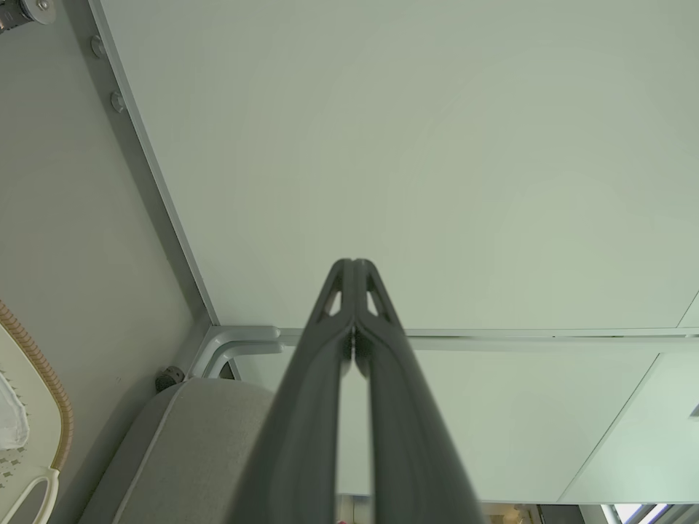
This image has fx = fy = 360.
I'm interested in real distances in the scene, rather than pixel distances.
Prompt: how far is it the spot at pixel <425, 120> to the spot at pixel <154, 119>
Round it. Spell it out.
Response: forty-seven centimetres

Prompt: Looking at this photo, what's the depth of the spot at pixel <154, 119>? Round it. Spell it out.
Response: sixty-one centimetres

Prompt: From the camera's point of view, which is nearer: the spot at pixel <87, 486> or the spot at pixel <450, 397>?
Response: the spot at pixel <87, 486>

Prompt: Let me know the depth of the spot at pixel <405, 218>. Round it. Spell it out.
Response: seventy centimetres

Prompt: Find the depth of the spot at pixel <425, 120>. Round it. Spell it out.
Response: fifty-eight centimetres

Prompt: How far off is the spot at pixel <167, 106> from whoever took this picture? Round it. Spell it out.
Response: fifty-nine centimetres

